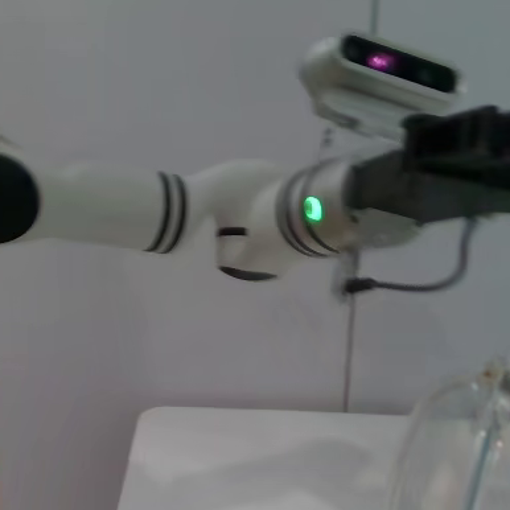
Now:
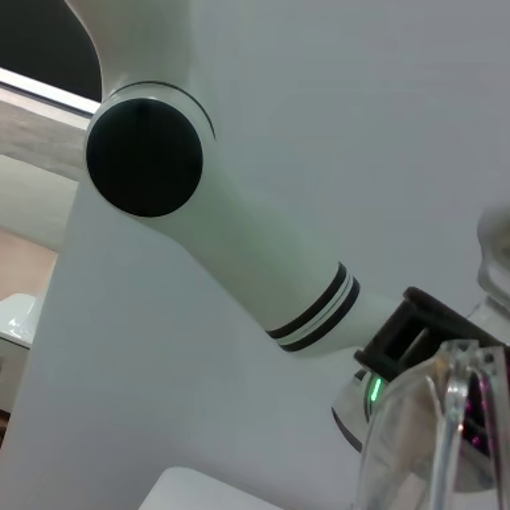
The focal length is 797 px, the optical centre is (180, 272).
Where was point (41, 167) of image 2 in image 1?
out of view
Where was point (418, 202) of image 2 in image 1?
[267, 118]
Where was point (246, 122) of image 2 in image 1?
[99, 100]
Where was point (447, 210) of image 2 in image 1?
[292, 117]
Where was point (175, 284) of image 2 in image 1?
[91, 259]
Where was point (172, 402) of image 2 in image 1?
[125, 357]
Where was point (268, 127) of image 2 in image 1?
[120, 98]
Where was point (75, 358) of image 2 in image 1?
[29, 353]
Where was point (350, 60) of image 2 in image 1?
[168, 17]
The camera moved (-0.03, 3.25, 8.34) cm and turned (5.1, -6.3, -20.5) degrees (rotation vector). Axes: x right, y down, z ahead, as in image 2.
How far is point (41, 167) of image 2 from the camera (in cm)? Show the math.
In image 1: out of view, so can't triangulate
Estimated depth ≈ 476.8 cm
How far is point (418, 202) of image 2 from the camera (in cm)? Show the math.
In image 1: (267, 118)
Lens distortion: small
Corrected for the turn = (267, 118) rotated by (-5.1, 6.3, 20.5) degrees = (391, 243)
Disparity in y = 243 - 202 = 41 px
Pixels from centre = 243 - 272 = -29 px
Depth = (focal length * move down - pixels from centre * move ahead) / disparity = (797 * 3.25 - (-29) * 8.34) / 41 = (2590.25 - (-241.86)) / 41 = 2832.11 / 41 = 69.1 cm
